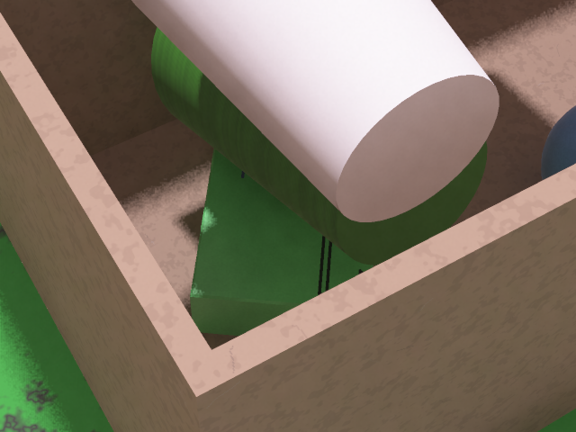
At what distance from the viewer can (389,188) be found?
0.903 ft

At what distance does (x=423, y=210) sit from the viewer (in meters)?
0.341

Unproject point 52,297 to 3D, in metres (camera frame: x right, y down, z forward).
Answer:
(-0.082, 0.028, 0.372)

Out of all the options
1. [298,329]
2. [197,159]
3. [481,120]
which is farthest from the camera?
[197,159]

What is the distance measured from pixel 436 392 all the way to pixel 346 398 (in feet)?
0.145

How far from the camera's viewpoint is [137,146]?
1.485ft

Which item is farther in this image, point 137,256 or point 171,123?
point 171,123

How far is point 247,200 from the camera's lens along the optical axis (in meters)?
0.404

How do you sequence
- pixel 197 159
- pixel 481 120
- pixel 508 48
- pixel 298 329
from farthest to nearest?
pixel 508 48, pixel 197 159, pixel 481 120, pixel 298 329

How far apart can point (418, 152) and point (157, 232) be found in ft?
0.593

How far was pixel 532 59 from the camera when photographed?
0.487 metres

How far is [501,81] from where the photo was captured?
0.479 m

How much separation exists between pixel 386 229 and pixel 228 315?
81 mm

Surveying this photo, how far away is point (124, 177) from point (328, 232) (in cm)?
14.0

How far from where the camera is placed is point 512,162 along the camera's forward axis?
0.453m

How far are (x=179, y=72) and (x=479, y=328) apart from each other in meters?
0.152

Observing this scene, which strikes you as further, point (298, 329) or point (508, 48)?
point (508, 48)

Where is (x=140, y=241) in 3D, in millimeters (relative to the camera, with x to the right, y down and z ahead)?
(-31, 5, 226)

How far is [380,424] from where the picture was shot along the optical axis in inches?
11.04

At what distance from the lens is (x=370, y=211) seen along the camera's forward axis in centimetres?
27.9

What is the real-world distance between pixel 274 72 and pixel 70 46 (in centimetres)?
15.3

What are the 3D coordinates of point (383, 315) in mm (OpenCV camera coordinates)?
(20, 21, 226)

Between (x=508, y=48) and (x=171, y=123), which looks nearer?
(x=171, y=123)
